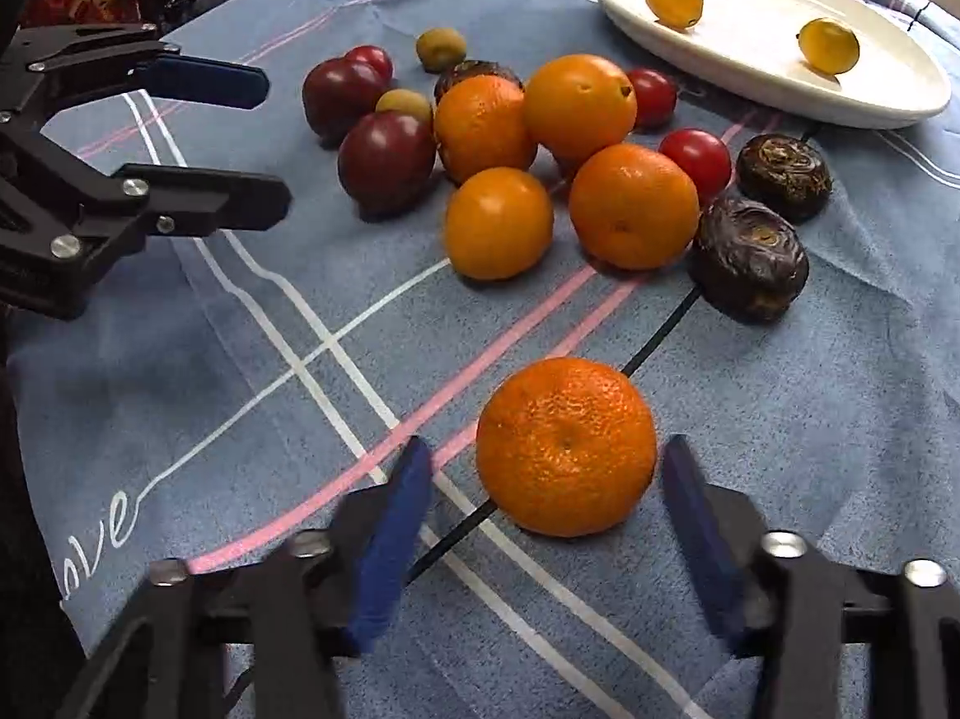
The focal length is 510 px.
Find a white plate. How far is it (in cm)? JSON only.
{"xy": [740, 44], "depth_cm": 27.6}
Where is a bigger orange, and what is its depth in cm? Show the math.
Location: (566, 435)
Opposite edges: (475, 447), (656, 447)
Size in pixels = 656 - 475 = 181 px
Actual size ≈ 4.2 cm
Distance = focal length * actual size / size in pixels = 510 * 4.2 / 181 = 11.8 cm
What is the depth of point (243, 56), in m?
0.291
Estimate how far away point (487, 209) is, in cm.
15.6
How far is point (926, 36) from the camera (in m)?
0.363
